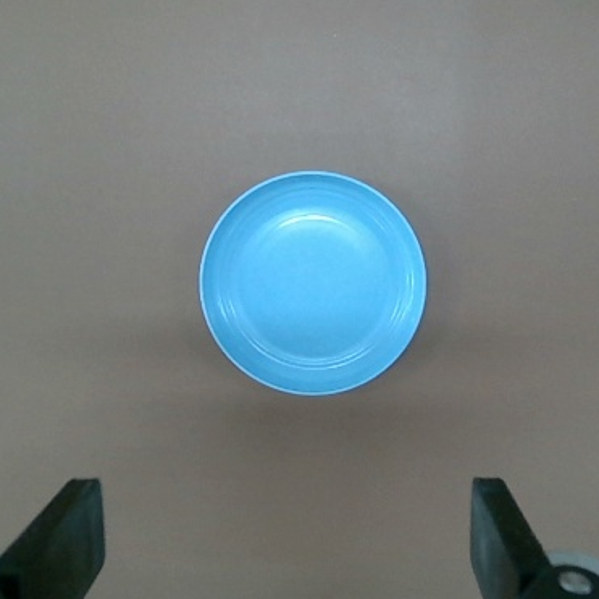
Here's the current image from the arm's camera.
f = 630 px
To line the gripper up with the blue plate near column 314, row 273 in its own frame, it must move 1.1 cm up.
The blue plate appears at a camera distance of 56.2 cm.
